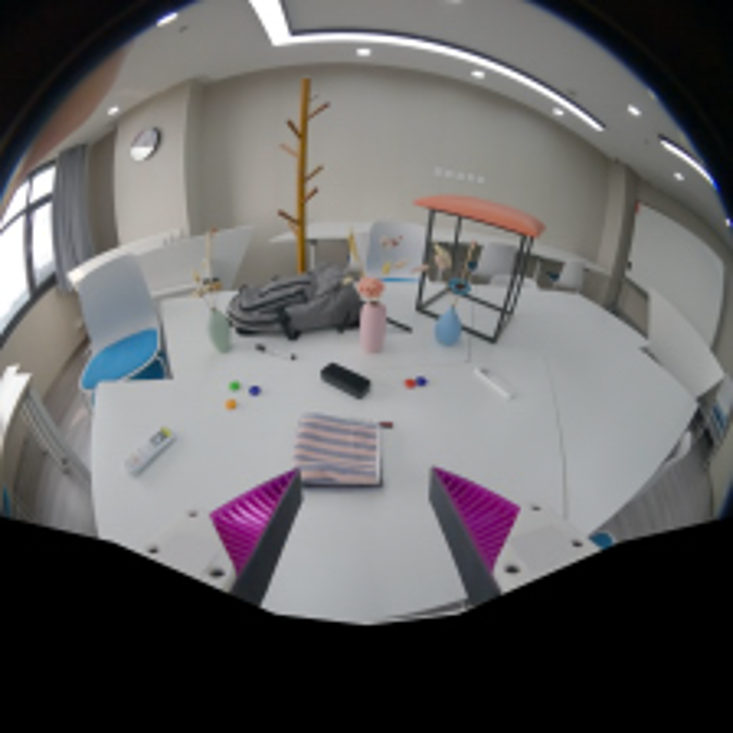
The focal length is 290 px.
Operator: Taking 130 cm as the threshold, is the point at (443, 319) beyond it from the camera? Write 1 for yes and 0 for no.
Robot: 0
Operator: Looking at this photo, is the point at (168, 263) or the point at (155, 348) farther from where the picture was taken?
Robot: point at (168, 263)
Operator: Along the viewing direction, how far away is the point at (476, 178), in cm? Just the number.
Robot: 239.0
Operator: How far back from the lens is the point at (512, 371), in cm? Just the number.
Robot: 84.2
